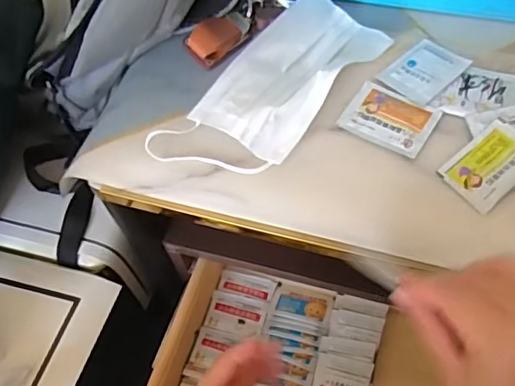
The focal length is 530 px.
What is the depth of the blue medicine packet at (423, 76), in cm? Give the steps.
Edge pixels: (376, 77), (471, 62)
Actual span ≈ 8.1 cm
Span in the image = √((471 − 376)² + (77 − 62)²) = 96 px
Depth = focal length × actual span / span in the image = 530 × 8.1 / 96 = 44.7 cm
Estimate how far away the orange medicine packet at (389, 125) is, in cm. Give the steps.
Edge pixels: (349, 103), (429, 136)
Actual span ≈ 6.9 cm
Span in the image = √((429 − 349)² + (136 − 103)²) = 87 px
Depth = focal length × actual span / span in the image = 530 × 6.9 / 87 = 42.0 cm
